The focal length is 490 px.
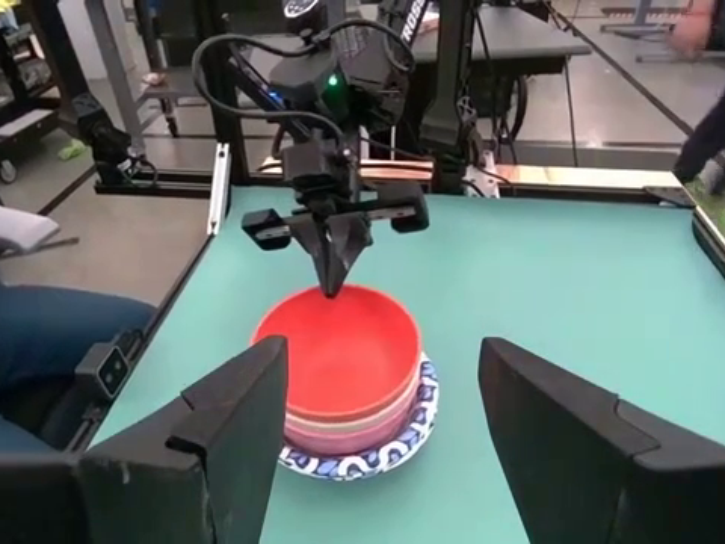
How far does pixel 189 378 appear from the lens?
0.53m

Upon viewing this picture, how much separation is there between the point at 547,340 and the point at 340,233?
0.932 feet

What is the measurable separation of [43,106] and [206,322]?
3.81m

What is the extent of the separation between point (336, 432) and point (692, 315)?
477mm

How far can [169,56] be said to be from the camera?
3214 mm

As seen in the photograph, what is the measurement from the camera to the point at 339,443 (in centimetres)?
40.1

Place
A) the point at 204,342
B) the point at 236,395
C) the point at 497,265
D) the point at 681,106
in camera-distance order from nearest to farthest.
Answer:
1. the point at 236,395
2. the point at 204,342
3. the point at 497,265
4. the point at 681,106

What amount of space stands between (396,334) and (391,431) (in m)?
0.09

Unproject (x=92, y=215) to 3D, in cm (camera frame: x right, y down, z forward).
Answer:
(-148.7, -31.3, 263.0)

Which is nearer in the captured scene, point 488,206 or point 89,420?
point 89,420

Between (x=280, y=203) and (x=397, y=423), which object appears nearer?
(x=397, y=423)

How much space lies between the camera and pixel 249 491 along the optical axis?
7.8 centimetres

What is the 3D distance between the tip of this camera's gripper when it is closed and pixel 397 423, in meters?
0.33

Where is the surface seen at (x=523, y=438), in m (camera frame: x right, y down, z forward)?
(0.028, 0.029, 0.086)

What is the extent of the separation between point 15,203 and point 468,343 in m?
3.10

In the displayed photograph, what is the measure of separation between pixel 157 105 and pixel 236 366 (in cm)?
397.7

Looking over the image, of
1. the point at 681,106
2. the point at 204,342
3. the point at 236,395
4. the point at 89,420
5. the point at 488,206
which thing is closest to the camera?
the point at 236,395

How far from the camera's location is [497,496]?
1.393 ft

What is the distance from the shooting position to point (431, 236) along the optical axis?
74.9 cm

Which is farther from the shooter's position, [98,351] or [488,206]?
[488,206]

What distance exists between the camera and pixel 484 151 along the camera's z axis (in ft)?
2.94

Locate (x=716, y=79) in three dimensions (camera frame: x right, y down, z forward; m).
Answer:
(3.006, -1.640, 4.301)

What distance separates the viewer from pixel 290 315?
1.542ft

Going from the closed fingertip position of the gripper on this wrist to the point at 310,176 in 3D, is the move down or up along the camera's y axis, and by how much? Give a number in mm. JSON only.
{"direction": "up", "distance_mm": 108}

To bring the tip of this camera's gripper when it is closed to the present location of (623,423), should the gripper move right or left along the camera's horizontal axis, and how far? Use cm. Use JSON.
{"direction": "right", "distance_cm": 3.0}

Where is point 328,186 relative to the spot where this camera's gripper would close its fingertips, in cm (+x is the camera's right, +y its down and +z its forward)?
(-3.9, -10.2, 36.4)

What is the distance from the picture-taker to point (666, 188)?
854 millimetres
